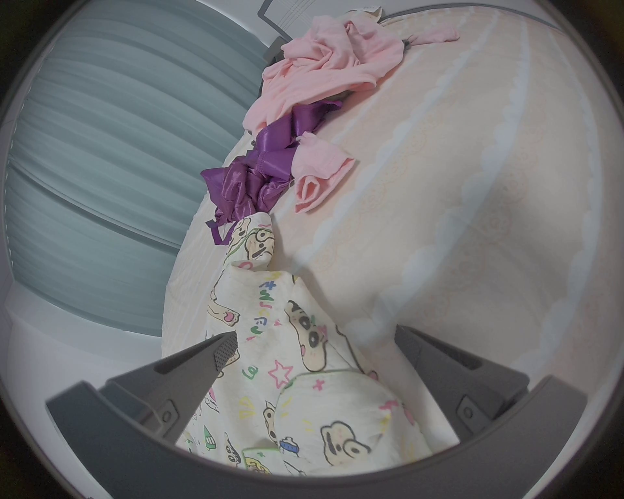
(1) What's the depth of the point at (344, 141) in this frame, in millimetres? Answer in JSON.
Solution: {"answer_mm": 162}
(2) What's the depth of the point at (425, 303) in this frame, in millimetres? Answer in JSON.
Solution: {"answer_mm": 75}
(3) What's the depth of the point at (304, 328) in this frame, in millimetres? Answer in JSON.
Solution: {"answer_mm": 111}
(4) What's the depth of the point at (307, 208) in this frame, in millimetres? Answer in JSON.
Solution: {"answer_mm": 149}
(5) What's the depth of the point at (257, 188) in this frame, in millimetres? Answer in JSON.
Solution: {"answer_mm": 201}
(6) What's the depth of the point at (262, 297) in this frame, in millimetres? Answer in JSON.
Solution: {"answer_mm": 125}
